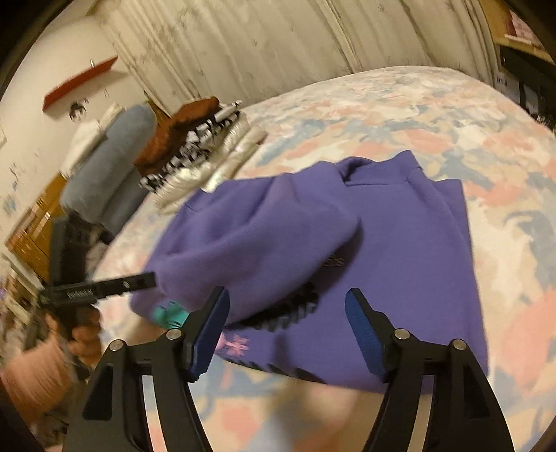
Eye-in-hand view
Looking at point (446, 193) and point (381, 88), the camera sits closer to point (446, 193).
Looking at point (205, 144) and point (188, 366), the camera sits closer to point (188, 366).
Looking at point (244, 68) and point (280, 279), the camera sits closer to point (280, 279).
